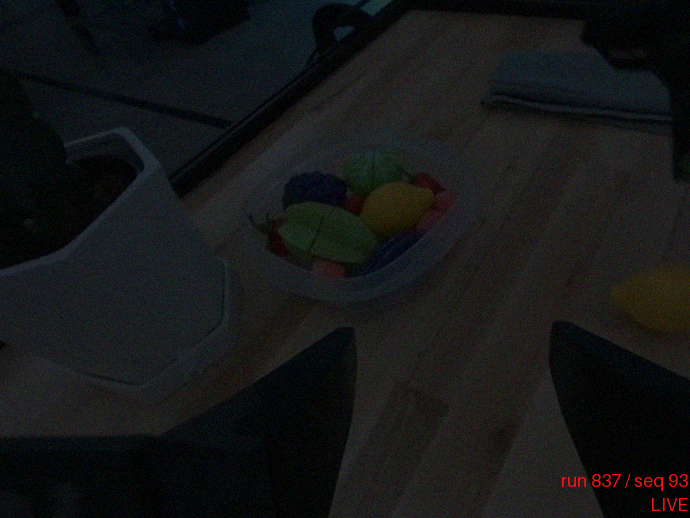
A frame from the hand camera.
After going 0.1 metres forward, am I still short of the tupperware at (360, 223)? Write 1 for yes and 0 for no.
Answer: 1
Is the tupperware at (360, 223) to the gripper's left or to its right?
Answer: left
